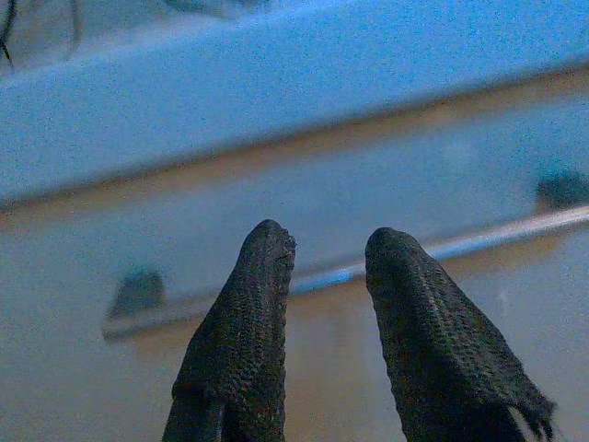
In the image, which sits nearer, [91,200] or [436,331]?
[436,331]

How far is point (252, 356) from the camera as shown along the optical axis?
0.200 feet

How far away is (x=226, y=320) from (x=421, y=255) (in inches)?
1.73

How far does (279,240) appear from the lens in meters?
0.093

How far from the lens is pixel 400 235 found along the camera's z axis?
0.301 ft

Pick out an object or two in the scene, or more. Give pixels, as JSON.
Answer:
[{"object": "handle", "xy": [479, 241]}]

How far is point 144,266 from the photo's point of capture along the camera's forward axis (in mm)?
146

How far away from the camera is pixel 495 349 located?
2.40 inches

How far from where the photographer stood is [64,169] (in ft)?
0.444

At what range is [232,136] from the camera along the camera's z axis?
0.434 ft

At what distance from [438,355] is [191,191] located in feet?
0.342

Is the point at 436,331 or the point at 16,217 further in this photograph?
the point at 16,217

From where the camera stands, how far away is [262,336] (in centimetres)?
6.4

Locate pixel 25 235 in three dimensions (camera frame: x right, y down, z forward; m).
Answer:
(-0.100, 0.005, 0.135)

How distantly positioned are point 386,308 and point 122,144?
4.24 inches

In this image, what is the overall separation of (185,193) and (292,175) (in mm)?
40

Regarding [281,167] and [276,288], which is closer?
[276,288]

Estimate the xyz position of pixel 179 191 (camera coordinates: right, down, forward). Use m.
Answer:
(-0.044, -0.012, 0.138)
